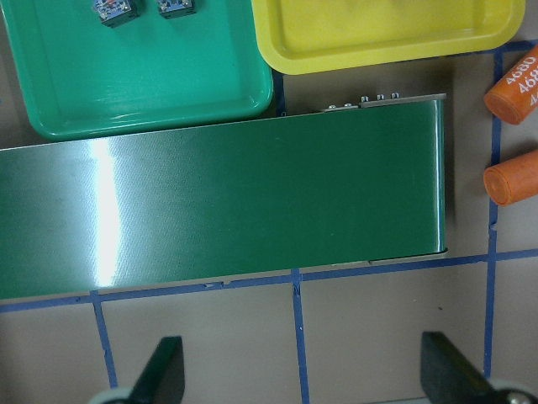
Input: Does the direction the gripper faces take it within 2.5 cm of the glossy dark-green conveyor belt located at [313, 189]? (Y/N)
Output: N
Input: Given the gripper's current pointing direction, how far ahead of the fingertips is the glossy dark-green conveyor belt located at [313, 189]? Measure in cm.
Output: The remaining forward travel before the fingers are even with the glossy dark-green conveyor belt located at [313, 189] is 22.2 cm.
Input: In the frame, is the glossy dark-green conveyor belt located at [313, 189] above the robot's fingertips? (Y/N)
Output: Y.
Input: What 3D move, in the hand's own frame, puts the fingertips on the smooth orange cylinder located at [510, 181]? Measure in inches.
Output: In the end effector's own frame, reaching the smooth orange cylinder located at [510, 181] takes a move of 9.4 in to the right, 2.0 in up and 10.1 in forward.
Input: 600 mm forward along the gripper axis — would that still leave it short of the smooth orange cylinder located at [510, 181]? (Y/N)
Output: N
